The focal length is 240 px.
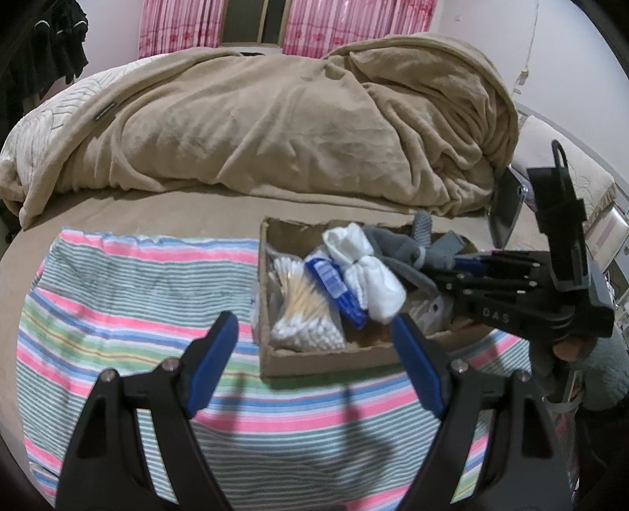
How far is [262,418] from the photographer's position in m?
0.150

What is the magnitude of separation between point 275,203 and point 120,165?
277 mm

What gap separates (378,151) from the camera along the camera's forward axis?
0.370m

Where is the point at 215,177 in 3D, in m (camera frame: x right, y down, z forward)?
(-0.158, -0.124, 0.354)

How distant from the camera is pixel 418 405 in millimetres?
170

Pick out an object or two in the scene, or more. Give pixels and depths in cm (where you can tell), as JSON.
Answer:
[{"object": "shallow cardboard box", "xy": [314, 360], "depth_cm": 14.1}, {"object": "pillow", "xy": [585, 171]}, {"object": "blue packet", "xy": [334, 286], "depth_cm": 18.5}, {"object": "striped cloth", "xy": [130, 298], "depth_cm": 19.7}, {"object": "rumpled tan blanket", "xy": [295, 117], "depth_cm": 33.3}]

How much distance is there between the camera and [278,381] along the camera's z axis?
0.176 m

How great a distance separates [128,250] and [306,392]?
0.765 ft

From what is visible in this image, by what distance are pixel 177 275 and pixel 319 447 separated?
20.8 cm

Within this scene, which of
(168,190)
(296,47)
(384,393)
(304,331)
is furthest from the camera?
(296,47)

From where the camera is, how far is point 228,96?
323 millimetres

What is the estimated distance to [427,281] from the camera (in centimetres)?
18.1

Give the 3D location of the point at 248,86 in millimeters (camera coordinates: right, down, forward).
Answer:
(-122, -318, 364)

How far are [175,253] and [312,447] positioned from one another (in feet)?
0.740

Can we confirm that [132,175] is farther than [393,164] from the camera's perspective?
No

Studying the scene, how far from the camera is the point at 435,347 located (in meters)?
0.085

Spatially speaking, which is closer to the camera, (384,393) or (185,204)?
(384,393)

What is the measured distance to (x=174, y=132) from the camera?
11.29 inches
